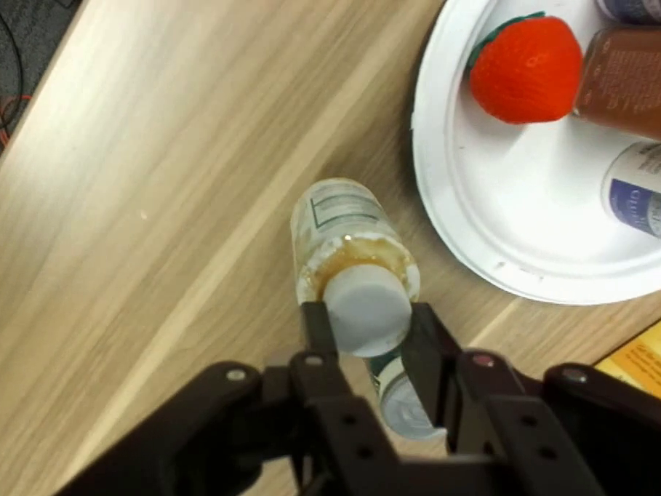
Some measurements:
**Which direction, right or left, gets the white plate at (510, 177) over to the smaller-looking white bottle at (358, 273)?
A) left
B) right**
A) left

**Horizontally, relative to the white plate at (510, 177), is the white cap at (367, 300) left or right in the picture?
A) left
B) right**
A) left

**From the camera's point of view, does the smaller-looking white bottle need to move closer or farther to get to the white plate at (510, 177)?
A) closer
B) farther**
B) farther

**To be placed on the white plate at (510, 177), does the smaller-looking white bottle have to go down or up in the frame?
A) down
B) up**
B) up

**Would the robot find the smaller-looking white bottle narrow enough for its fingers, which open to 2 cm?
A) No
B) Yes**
A) No

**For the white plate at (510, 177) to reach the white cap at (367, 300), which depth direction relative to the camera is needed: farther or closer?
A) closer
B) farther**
A) closer

